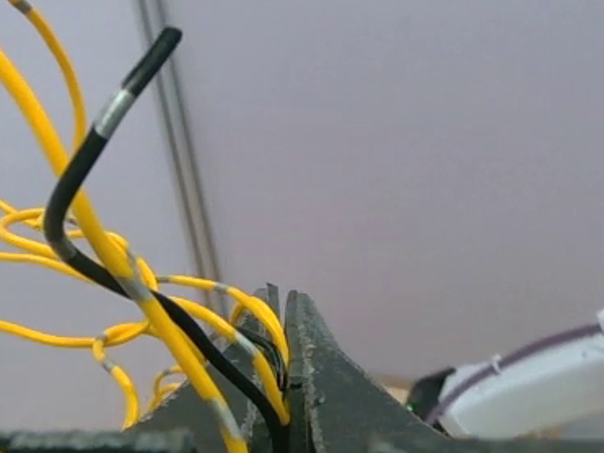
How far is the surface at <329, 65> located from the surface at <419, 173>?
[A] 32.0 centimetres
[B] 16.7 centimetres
B
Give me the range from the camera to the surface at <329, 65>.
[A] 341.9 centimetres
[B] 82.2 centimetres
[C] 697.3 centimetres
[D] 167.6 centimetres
B
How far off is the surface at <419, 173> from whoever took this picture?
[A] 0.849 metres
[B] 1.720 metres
A
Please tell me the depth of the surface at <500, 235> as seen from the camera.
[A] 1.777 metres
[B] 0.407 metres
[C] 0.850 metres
C
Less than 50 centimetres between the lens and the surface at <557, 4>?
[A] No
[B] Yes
A
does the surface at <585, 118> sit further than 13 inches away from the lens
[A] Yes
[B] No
A
